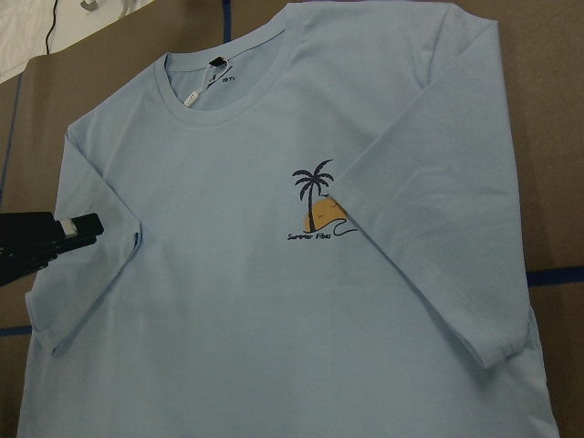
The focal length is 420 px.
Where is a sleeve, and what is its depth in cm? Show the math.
Pixel: (431, 192)
Endpoints: (343, 205), (517, 182)
Size in the image = √((517 - 343)² + (205 - 182)²) = 176 px
Real size ≈ 12.6 cm
Depth = focal length × real size / size in the image = 420 × 12.6 / 176 = 30.1 cm
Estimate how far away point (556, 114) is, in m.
0.292
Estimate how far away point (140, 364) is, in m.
0.403
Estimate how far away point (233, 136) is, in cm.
42.3
